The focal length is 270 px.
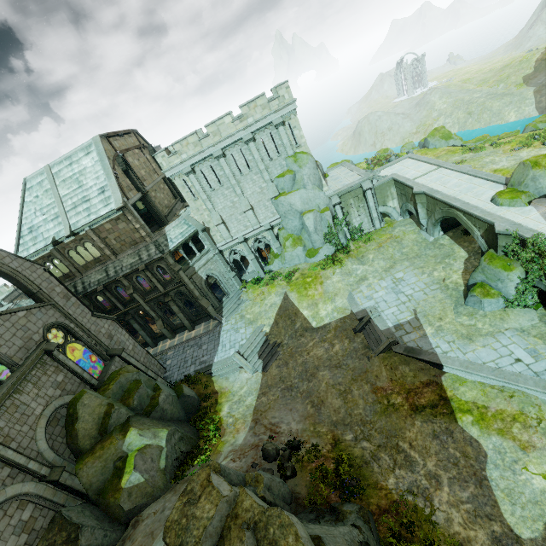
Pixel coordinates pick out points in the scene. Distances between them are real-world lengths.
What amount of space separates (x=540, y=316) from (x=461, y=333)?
4.19m

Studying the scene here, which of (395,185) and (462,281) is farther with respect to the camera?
(395,185)

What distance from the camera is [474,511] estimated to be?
12289 millimetres

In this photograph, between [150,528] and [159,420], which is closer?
[150,528]

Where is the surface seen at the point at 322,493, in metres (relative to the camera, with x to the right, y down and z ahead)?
(2.56, 11.52, 14.26)

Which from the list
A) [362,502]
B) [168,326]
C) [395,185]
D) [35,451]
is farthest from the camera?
[168,326]

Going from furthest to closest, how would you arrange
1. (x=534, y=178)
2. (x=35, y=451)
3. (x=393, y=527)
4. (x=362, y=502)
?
(x=534, y=178)
(x=35, y=451)
(x=362, y=502)
(x=393, y=527)

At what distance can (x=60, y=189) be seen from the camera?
2622 cm

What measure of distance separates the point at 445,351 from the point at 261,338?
579 inches

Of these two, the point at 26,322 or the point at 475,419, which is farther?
the point at 26,322

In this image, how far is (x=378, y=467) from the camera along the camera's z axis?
15.1 meters

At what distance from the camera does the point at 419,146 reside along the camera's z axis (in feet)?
152

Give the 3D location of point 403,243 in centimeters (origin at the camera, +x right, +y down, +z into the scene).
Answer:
(1302, -293, 2714)

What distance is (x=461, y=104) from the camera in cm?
6241

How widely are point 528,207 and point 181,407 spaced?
1076 inches

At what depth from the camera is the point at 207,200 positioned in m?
28.1

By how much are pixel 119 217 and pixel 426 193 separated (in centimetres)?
2776

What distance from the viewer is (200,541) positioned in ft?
30.7

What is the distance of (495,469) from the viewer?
1302 centimetres

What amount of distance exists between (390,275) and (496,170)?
61.8 ft

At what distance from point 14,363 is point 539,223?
1235 inches

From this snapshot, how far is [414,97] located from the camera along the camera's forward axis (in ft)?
262

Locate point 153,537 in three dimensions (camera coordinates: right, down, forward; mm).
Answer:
(-5279, 11666, 12023)
